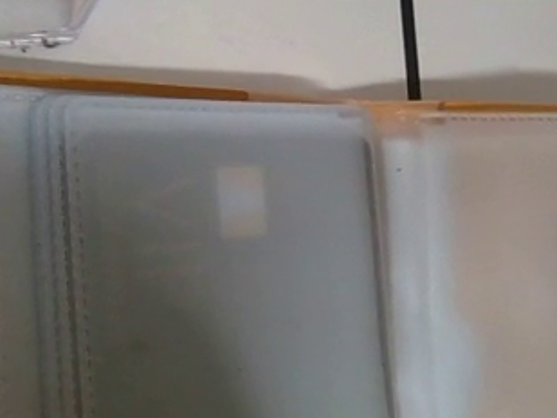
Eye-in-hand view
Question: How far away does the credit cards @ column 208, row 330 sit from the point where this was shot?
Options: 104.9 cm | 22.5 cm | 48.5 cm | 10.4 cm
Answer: 10.4 cm

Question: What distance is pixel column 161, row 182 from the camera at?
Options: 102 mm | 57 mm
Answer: 102 mm

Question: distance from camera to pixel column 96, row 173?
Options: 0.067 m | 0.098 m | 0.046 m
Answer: 0.098 m

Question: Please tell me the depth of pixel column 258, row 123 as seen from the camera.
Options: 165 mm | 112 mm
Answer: 112 mm

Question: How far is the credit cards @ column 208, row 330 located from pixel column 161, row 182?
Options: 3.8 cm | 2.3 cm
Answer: 2.3 cm

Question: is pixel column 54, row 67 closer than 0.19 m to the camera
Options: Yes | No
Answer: Yes

